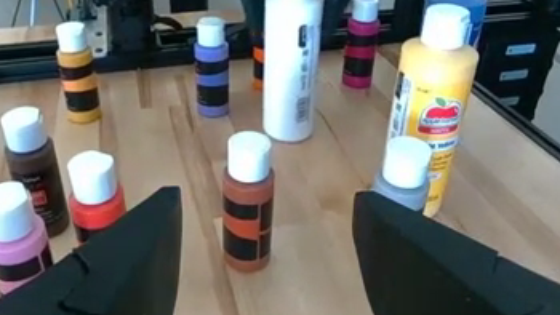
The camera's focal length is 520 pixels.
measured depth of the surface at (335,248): 39.2 cm
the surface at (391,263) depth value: 9.2 cm
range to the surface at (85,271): 6.9 cm
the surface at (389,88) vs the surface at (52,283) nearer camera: the surface at (52,283)
